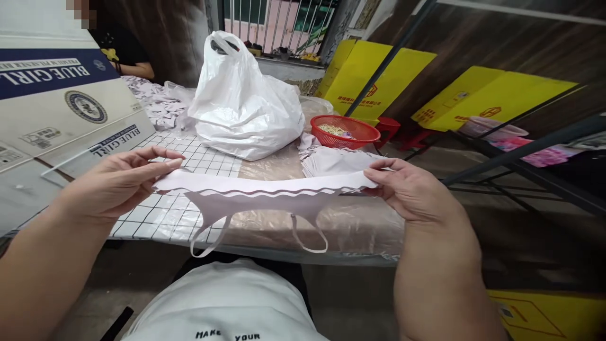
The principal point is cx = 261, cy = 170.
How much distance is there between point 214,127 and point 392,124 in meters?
2.38

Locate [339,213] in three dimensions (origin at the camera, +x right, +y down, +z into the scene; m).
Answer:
(0.219, 0.159, 0.424)

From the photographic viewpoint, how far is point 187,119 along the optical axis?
63.5cm

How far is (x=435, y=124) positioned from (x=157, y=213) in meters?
2.73

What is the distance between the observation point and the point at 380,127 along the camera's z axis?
6.588 ft

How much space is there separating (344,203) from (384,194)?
0.24 m

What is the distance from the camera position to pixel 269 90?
481mm

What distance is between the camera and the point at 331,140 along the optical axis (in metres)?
0.70

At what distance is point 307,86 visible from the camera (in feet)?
5.92

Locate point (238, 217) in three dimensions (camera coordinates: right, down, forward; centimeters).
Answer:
(-5.8, 15.2, 37.5)

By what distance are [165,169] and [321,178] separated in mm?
202

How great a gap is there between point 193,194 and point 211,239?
0.547 feet

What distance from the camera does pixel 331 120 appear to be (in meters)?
0.81

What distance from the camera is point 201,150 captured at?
57.7 cm

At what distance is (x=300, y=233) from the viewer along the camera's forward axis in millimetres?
371

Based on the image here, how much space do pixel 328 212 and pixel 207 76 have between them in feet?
1.96

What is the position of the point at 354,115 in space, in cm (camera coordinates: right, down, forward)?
(107.9, -85.9, 174.9)

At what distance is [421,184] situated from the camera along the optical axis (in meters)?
0.18
